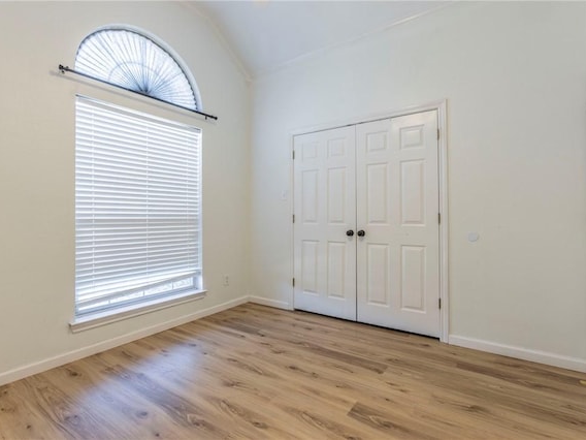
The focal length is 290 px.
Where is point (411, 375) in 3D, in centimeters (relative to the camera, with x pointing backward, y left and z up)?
(-208, -84, -111)

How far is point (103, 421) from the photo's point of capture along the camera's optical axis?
1.64 metres

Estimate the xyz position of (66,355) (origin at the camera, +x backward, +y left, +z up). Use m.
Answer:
(-2.33, 1.79, -1.07)

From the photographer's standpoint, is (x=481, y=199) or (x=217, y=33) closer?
(x=481, y=199)

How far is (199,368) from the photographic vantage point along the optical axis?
2.23 meters

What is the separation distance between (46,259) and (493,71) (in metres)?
3.86

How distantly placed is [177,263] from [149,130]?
4.66 feet

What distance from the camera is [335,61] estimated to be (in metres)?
3.26

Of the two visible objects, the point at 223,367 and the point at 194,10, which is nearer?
the point at 223,367

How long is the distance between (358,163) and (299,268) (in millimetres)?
1412

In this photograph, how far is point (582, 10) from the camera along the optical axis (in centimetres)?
212

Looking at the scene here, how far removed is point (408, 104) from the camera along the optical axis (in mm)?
2811

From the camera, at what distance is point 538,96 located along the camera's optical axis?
2.26 meters

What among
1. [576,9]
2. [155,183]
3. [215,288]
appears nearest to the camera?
[576,9]

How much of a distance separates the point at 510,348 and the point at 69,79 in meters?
4.14

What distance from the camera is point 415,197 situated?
9.16 ft

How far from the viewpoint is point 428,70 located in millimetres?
2711

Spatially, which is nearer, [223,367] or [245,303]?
[223,367]

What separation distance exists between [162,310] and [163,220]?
0.92m

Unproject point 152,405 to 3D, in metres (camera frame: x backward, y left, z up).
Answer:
(-1.79, 0.85, -1.12)

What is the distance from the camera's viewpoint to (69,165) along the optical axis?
2361mm

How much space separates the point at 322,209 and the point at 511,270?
72.5 inches

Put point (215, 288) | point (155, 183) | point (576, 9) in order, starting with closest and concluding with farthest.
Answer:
1. point (576, 9)
2. point (155, 183)
3. point (215, 288)
